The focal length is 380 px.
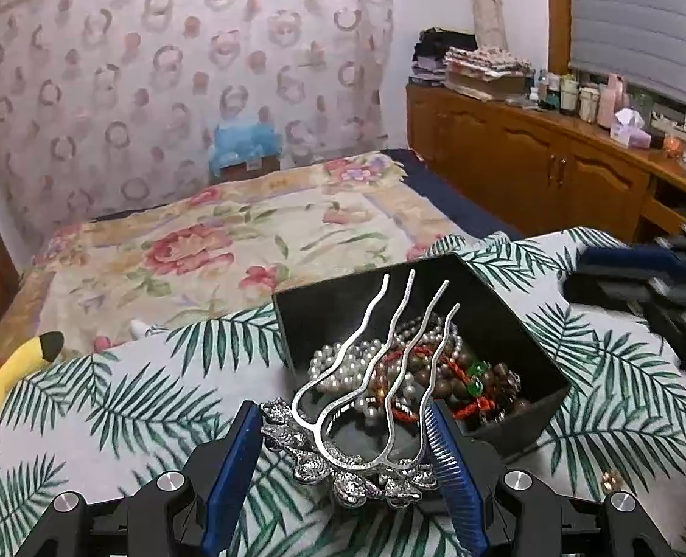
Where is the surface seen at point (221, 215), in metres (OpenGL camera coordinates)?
(-0.382, 0.204, -1.132)

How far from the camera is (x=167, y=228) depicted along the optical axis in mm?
1104

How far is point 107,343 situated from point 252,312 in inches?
22.32

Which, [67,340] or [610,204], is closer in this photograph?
[67,340]

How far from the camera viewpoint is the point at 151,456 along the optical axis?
0.19 m

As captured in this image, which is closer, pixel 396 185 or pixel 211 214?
pixel 211 214

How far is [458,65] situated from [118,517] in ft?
6.30

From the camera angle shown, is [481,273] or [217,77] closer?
[481,273]

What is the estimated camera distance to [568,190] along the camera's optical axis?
120.2 centimetres

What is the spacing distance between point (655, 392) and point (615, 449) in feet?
0.24

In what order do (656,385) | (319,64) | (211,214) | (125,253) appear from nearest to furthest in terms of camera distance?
(656,385)
(125,253)
(211,214)
(319,64)

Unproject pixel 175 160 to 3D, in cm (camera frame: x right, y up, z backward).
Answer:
(-87.7, 63.6, -176.8)

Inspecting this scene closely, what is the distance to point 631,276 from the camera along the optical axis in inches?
4.65

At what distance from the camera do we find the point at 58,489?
6.50 inches

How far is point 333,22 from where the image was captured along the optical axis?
165.1 cm

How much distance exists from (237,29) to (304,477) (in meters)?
2.03

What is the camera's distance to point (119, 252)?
1012mm

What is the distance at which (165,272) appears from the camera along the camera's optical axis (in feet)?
2.93

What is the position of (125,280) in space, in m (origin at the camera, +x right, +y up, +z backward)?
(-0.580, 0.006, -0.880)

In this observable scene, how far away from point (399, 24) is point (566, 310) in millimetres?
2125

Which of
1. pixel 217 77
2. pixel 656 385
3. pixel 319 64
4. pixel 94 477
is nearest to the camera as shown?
pixel 94 477

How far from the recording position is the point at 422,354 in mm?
223

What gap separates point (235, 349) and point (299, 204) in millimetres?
931
